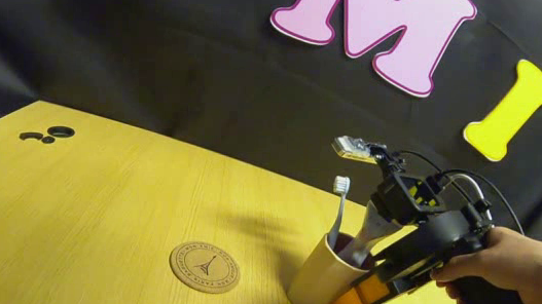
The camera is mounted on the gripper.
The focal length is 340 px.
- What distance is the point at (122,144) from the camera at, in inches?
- 23in.
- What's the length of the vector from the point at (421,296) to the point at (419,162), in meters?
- 0.35m.
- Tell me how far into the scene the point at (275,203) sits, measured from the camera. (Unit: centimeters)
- 60cm.
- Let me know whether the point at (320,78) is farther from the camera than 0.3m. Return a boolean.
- True
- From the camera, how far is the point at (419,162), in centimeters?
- 73cm.
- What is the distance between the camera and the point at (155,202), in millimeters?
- 451mm.
